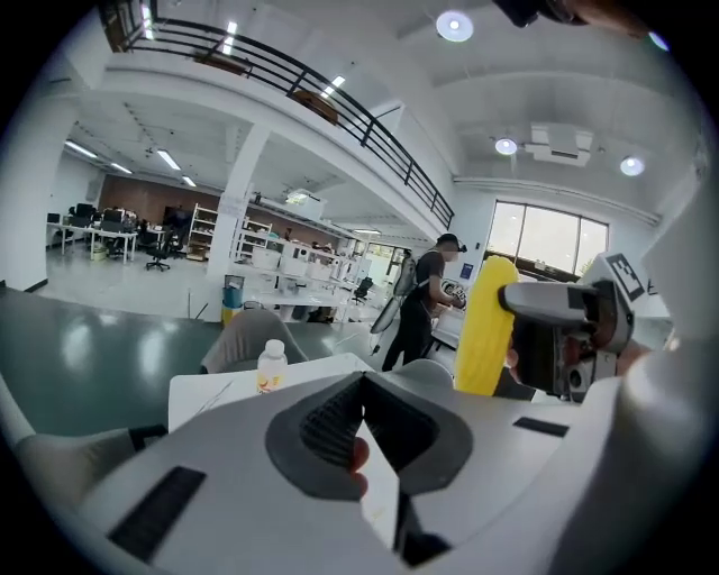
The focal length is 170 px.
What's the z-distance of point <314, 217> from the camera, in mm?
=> 2182 mm
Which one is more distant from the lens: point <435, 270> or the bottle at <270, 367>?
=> Point <435, 270>
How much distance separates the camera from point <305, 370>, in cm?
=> 56.4 cm
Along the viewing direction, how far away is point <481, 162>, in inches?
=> 153.0 in
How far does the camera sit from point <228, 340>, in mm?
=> 647 mm
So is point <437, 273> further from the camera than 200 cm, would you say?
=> No
